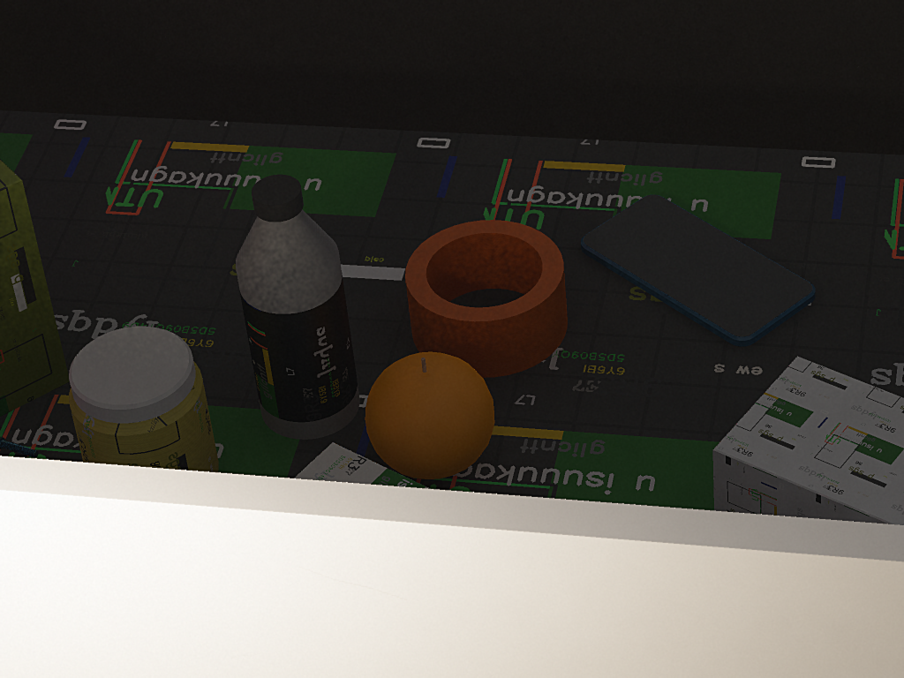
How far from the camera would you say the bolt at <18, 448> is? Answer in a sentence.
Along the camera's viewing axis, the bolt at <18, 448> is 1.68 m out.
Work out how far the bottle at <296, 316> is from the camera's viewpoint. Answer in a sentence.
The camera is separated from the bottle at <296, 316> by 1.61 m.
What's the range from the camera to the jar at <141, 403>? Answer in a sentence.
The distance between the lens and the jar at <141, 403> is 1.57 m.
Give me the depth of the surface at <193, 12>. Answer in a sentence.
Seen from the camera, the surface at <193, 12> lies at a depth of 2.23 m.
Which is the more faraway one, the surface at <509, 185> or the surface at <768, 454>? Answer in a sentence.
Of the surface at <509, 185> and the surface at <768, 454>, the one farther from the camera is the surface at <509, 185>.
